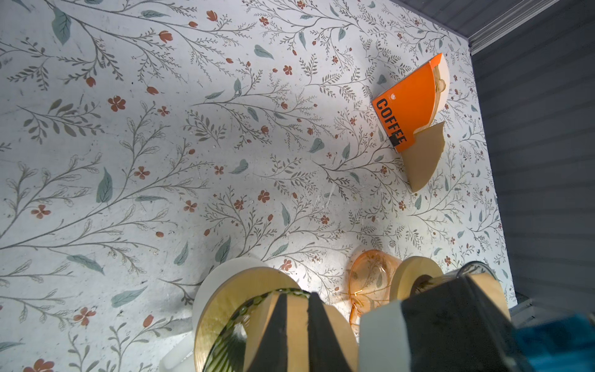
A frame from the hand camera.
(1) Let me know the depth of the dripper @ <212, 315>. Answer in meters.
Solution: 0.164
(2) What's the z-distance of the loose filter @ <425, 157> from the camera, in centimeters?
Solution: 37.7
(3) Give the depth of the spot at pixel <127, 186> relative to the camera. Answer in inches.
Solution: 9.1
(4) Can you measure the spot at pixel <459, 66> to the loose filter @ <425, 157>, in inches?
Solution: 16.0
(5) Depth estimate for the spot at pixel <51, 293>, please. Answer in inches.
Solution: 7.7
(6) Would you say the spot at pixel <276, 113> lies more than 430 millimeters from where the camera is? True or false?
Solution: false
